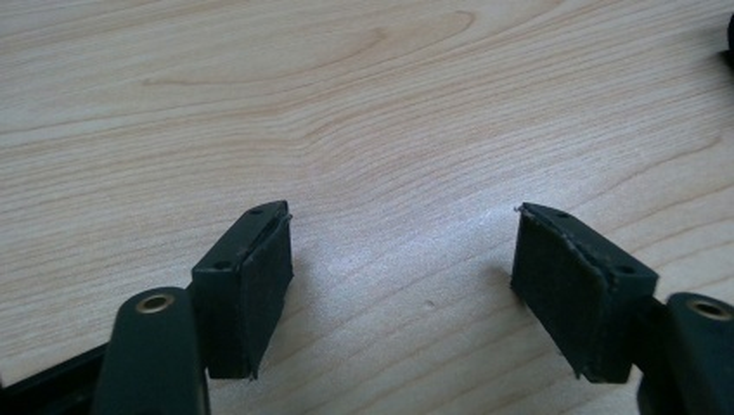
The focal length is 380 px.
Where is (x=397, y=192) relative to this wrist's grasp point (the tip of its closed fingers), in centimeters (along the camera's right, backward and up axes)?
(-0.1, -0.6, 1.1)

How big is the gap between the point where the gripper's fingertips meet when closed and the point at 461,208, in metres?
0.020

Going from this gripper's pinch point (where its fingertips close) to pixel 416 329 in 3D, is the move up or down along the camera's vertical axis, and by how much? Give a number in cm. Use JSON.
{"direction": "down", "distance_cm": 2.5}

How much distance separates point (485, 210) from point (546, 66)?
0.075 meters

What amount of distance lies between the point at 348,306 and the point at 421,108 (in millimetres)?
77

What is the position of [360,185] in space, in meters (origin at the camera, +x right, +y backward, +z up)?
(-0.001, -0.120, 0.007)

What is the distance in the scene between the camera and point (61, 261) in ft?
0.351

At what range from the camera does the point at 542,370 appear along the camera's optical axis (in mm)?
92

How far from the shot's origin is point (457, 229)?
11.2 centimetres

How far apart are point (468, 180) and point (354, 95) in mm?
54

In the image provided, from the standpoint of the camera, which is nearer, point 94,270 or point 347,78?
point 94,270

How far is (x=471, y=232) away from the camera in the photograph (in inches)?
4.40

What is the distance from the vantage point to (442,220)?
0.373 feet

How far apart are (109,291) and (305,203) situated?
2.33 inches

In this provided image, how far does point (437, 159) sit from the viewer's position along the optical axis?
0.411ft

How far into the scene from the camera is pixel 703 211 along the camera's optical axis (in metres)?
0.115

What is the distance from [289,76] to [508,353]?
0.397 feet

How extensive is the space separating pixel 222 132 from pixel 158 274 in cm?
5.3

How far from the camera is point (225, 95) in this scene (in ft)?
0.461

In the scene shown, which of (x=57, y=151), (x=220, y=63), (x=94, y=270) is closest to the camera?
(x=94, y=270)

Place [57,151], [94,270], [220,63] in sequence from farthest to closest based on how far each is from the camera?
[220,63] → [57,151] → [94,270]

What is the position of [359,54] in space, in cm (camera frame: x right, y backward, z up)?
(-0.3, -15.2, 6.2)

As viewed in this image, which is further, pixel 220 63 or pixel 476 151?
pixel 220 63

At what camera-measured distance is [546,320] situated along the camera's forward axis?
0.078 m

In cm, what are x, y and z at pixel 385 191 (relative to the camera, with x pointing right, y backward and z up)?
(0.6, -11.9, 0.5)

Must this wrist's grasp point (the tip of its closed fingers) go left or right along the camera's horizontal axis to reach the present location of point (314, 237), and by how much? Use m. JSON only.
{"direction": "left", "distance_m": 0.026}
